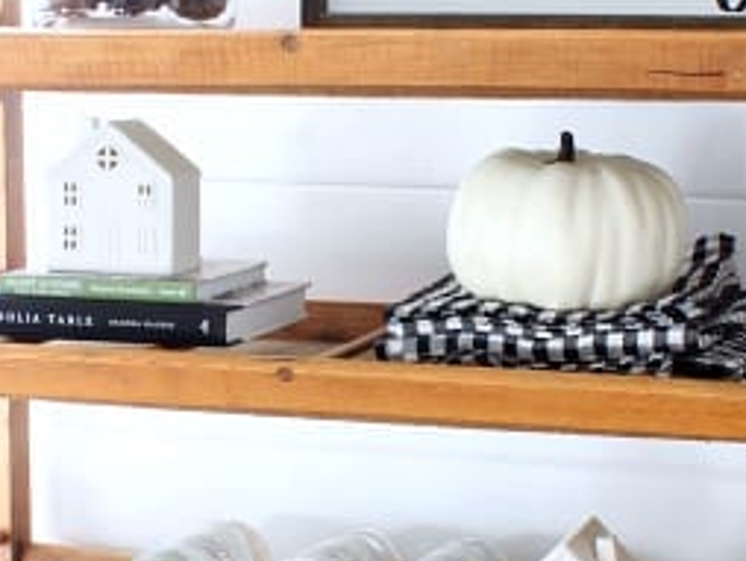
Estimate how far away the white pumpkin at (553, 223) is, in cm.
184.9
